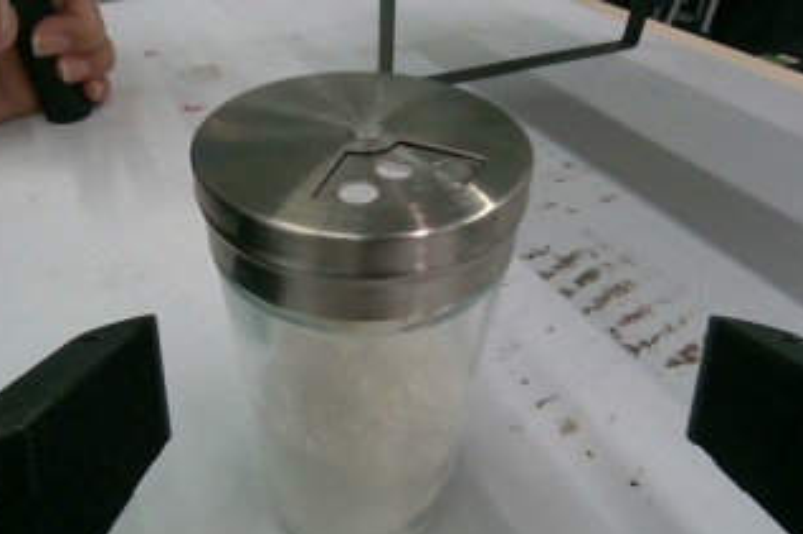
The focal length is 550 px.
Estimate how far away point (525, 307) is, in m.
0.200
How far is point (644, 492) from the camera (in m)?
0.148
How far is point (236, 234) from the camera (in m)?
0.069
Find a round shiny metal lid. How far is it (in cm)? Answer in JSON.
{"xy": [360, 168], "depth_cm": 7.3}
